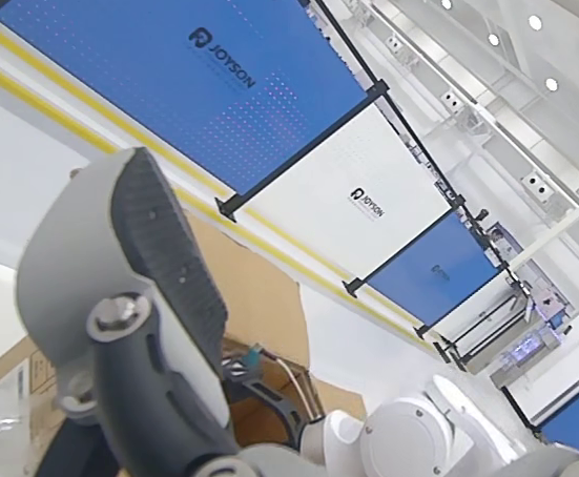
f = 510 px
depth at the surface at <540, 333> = 257.3 in.
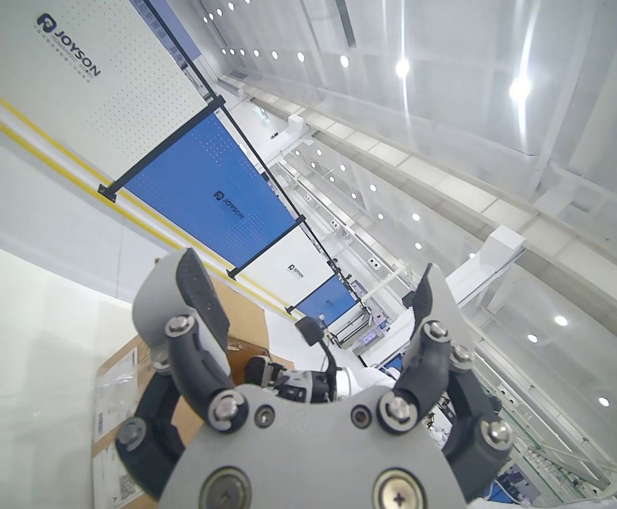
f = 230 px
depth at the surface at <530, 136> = 238.4 in.
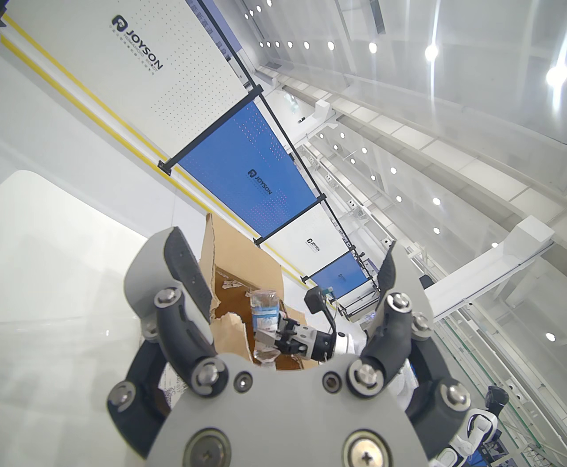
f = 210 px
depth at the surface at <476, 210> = 276.4 in.
